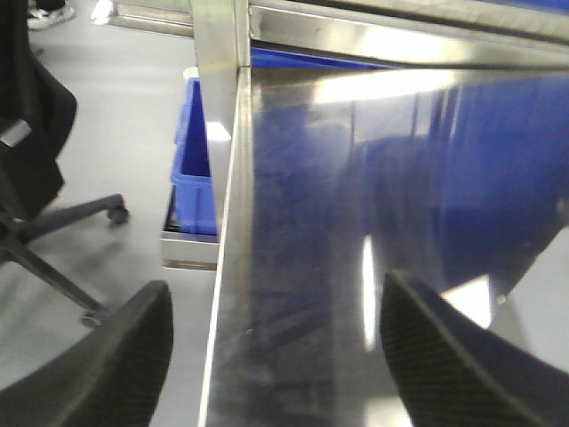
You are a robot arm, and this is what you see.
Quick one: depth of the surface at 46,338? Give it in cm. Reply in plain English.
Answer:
Roughly 110.2 centimetres.
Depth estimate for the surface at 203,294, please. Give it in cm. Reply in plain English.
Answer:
It's about 116.5 centimetres away.
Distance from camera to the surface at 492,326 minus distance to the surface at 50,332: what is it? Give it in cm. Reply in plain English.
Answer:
-80.4 centimetres.
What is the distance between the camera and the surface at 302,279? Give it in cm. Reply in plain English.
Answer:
About 32.7 centimetres.
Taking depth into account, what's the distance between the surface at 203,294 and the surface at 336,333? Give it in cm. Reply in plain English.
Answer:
That's roughly 91.5 centimetres.
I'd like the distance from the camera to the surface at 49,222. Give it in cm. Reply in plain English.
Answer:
Roughly 121.6 centimetres from the viewpoint.
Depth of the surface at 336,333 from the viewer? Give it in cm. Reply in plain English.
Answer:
Approximately 29.7 centimetres.
